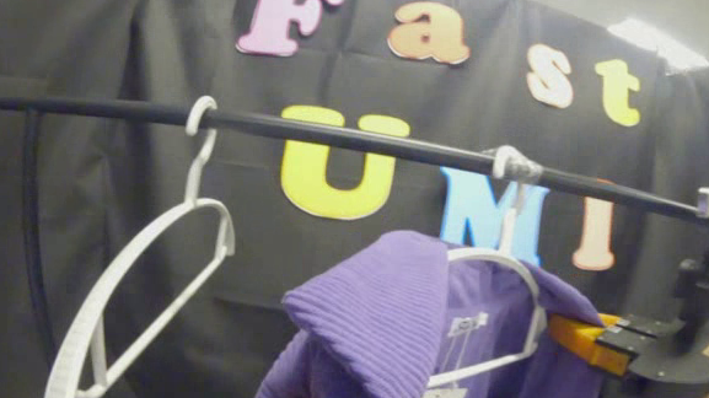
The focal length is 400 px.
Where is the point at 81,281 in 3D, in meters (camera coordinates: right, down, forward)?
(-0.729, 0.250, 0.848)

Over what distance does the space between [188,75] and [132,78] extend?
170 mm

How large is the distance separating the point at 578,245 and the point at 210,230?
1090 millimetres

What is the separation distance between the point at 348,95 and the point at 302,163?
255 millimetres

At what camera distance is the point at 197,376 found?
972 millimetres

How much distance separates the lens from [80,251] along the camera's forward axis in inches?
33.42

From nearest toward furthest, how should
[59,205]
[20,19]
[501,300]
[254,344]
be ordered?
[501,300]
[20,19]
[59,205]
[254,344]

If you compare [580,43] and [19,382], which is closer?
[19,382]

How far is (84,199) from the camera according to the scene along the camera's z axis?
0.863m

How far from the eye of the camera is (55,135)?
0.746 metres

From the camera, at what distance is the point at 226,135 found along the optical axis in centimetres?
99.3

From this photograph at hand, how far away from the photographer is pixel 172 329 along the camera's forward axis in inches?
37.80

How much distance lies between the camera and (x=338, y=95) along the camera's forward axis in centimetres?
105.8

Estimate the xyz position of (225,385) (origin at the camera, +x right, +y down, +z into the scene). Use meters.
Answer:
(-0.366, 0.615, 0.977)

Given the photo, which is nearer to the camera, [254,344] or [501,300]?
[501,300]

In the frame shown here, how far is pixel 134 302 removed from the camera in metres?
0.938

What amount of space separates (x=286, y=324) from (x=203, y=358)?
0.280 metres

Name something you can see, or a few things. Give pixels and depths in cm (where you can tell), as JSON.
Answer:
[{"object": "purple knitted garment", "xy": [383, 316]}, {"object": "black rail", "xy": [371, 136], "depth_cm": 32.2}, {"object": "empty white hanger", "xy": [125, 302]}]
